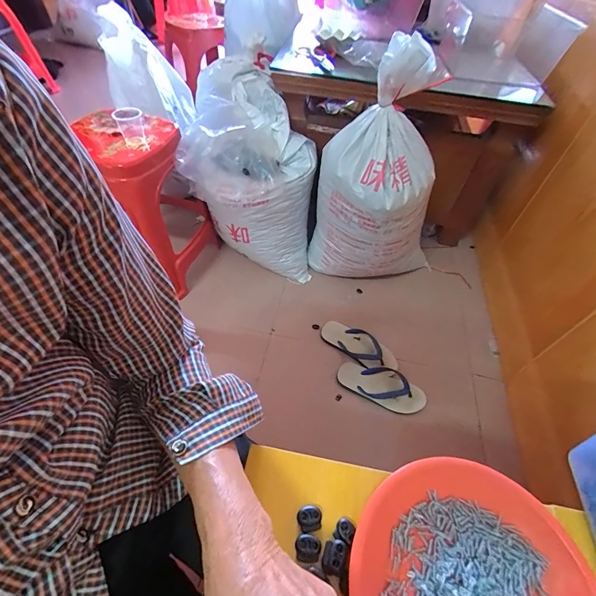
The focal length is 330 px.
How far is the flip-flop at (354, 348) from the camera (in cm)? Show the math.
Edges: (325, 323), (397, 369)
Physical span ≈ 25.1 cm
Span in the image = √((397 - 325)² + (369 - 323)²) = 85 px
Depth = focal length × physical span / span in the image = 330 × 25.1 / 85 = 97.4 cm
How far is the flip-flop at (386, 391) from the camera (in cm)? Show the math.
Edges: (342, 364), (425, 406)
Physical span ≈ 25.3 cm
Span in the image = √((425 - 342)² + (406 - 364)²) = 93 px
Depth = focal length × physical span / span in the image = 330 × 25.3 / 93 = 89.8 cm
